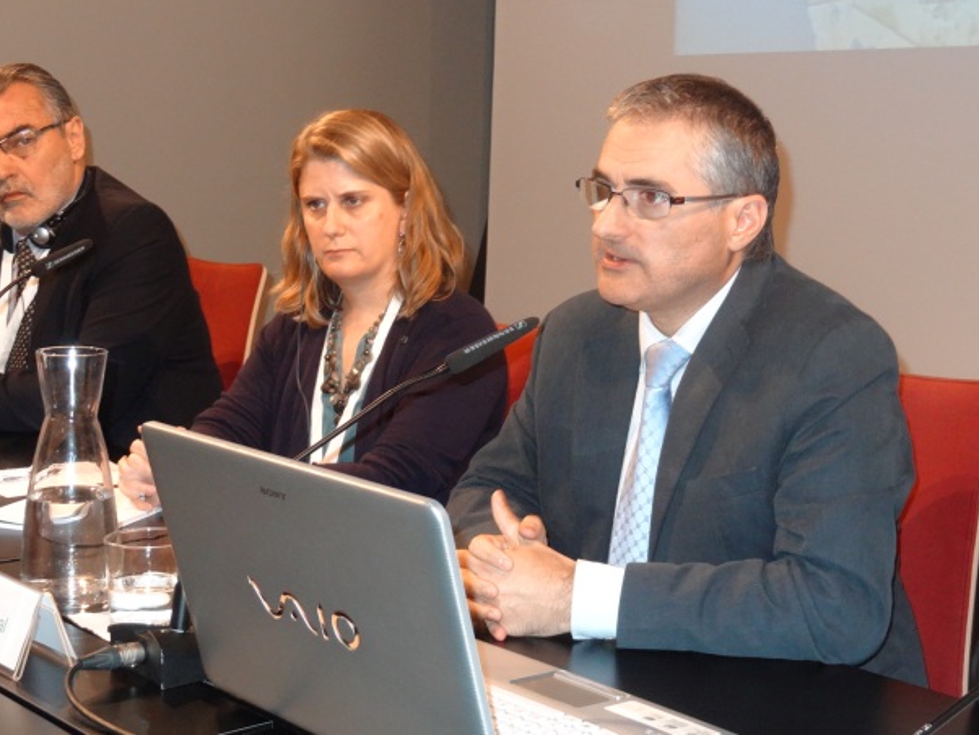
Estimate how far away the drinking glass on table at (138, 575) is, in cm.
147.5
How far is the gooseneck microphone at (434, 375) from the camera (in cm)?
145.2
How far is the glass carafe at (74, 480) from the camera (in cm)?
158.9
